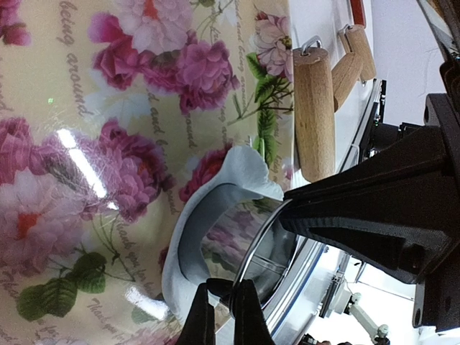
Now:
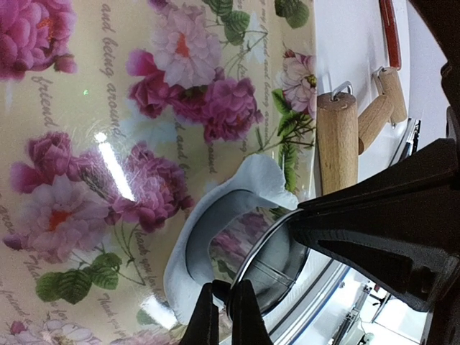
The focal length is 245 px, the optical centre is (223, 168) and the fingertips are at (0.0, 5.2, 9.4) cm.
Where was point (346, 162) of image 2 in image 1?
[322, 120]
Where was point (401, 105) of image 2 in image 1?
[370, 62]
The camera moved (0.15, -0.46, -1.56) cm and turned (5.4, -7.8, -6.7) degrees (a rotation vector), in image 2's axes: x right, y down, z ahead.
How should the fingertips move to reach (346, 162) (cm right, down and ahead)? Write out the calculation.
Match in image 1: (322, 120)
Lens distortion: too large to triangulate
Depth by eye: about 15.6 cm
Right of the camera: about 8.5 cm
Down from the camera: about -0.4 cm
From the fingertips = (right, down, depth) - fingertips = (8.5, -0.4, 15.6) - (0.0, 5.2, 9.4) = (8.5, -5.6, 6.2) cm
Would the fingertips close on that exact spot? no
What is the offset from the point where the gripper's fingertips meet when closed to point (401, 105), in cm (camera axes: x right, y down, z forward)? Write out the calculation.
Match in image 1: (370, 62)
Lens distortion: too large to triangulate
Depth by eye: about 21.5 cm
Right of the camera: about 19.6 cm
Down from the camera: about -7.0 cm
From the fingertips = (right, down, depth) - fingertips = (19.6, -7.0, 21.5) - (0.0, 5.2, 9.4) = (19.6, -12.2, 12.1) cm
Would the fingertips close on that exact spot? no
